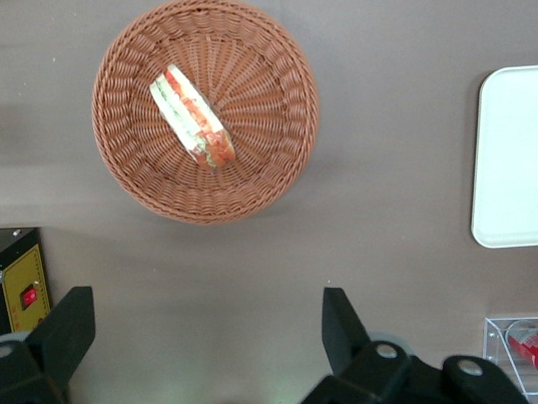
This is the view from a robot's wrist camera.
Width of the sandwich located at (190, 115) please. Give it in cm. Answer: approximately 5.3 centimetres
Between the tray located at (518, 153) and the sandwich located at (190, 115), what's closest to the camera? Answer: the sandwich
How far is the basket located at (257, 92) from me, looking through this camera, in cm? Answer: approximately 53.7 centimetres
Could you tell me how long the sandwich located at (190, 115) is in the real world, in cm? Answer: approximately 14.7 centimetres
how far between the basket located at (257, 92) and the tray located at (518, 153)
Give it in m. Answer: approximately 0.390 metres
